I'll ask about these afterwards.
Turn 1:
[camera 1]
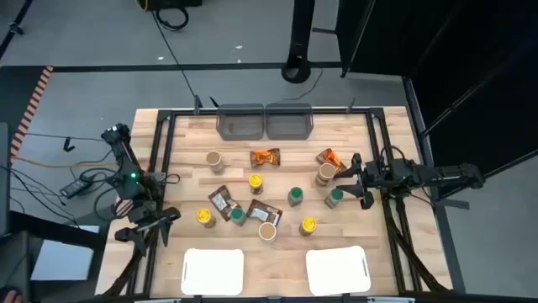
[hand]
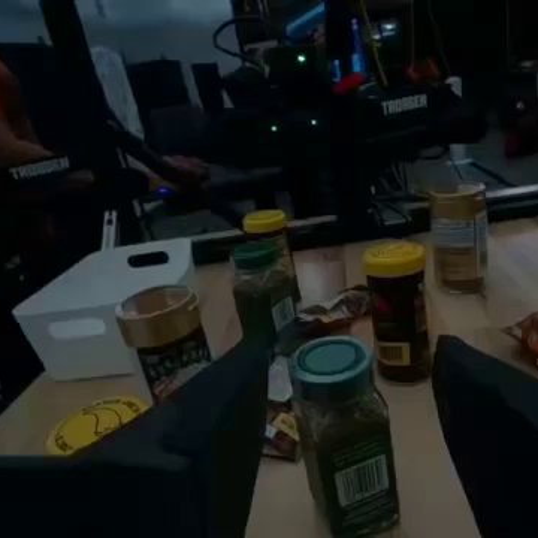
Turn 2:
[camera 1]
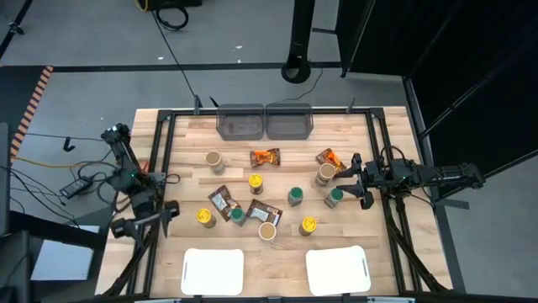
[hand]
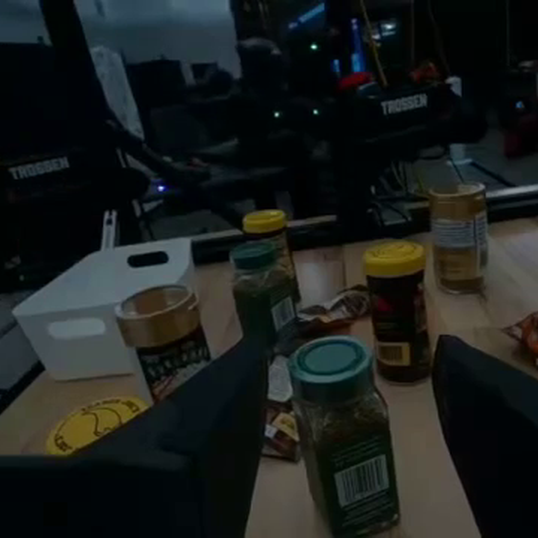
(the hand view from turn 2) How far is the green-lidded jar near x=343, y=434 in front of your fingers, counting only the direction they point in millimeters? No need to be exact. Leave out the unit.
97
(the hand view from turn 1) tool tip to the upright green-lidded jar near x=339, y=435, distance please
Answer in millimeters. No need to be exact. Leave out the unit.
139
